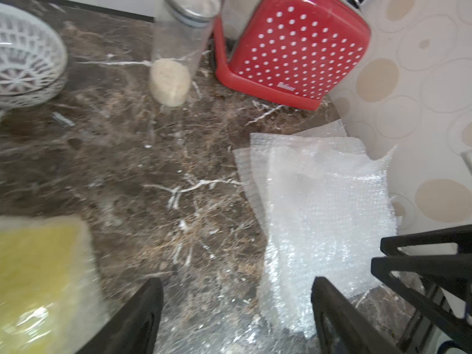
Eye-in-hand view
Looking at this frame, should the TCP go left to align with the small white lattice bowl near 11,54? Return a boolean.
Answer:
True
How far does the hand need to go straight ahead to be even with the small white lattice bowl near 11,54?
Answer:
21.0 centimetres.
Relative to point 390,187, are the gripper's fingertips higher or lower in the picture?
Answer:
Lower.
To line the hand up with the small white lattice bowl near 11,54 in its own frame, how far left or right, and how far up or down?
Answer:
26.8 centimetres left / 10.3 centimetres up.
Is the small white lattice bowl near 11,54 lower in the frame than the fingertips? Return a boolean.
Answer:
False.
